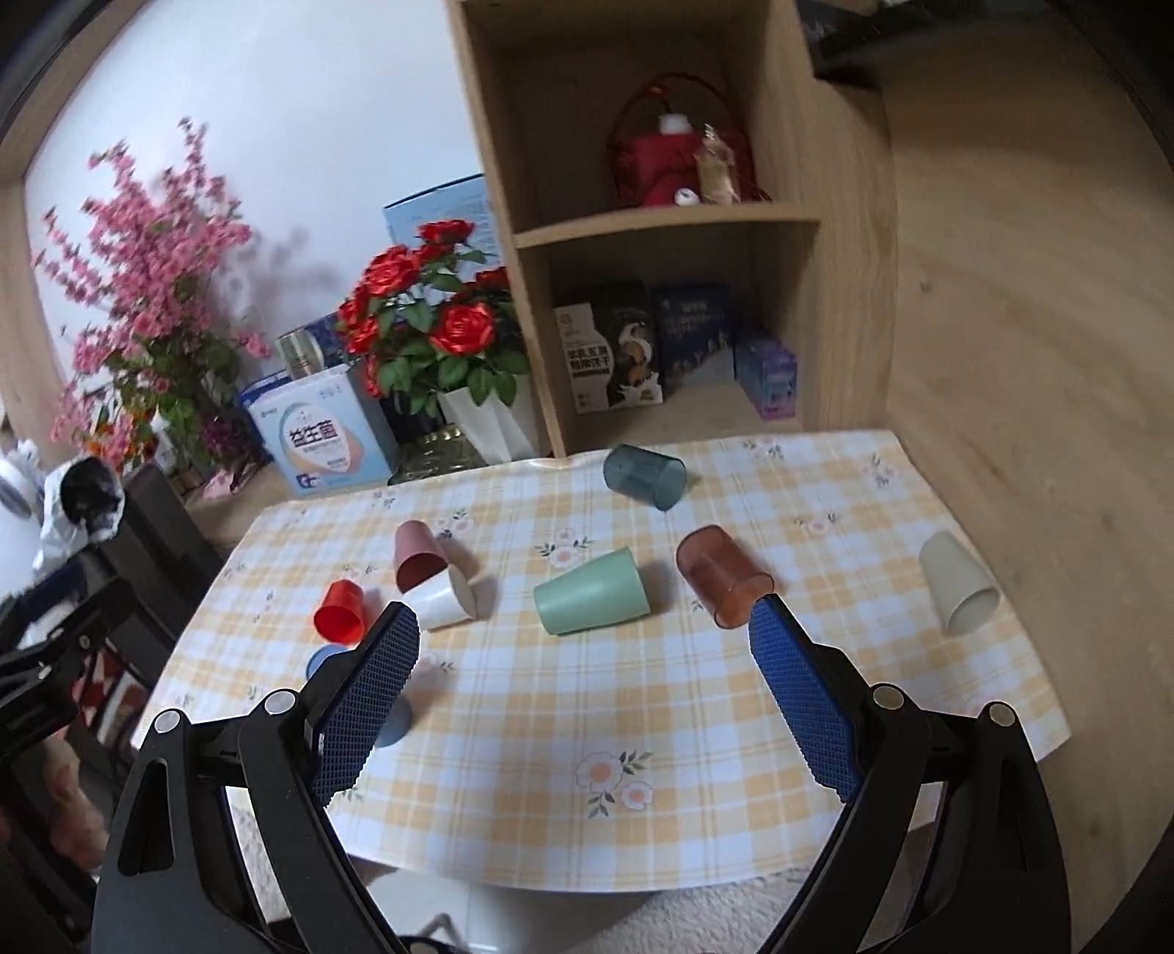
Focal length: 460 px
Q1. What's the grasp width for the green cup at (596, 594)?
Options: 0.037 m | 0.115 m | 0.065 m
A1. 0.065 m

Q2. Please, the length of the green cup at (596, 594)?
Options: 0.152 m | 0.106 m | 0.051 m | 0.074 m
A2. 0.106 m

Q3. Of the two, the beige cup at (963, 591) and the white cup at (442, 601), which one is farther back?
Options: the beige cup | the white cup
A3. the white cup

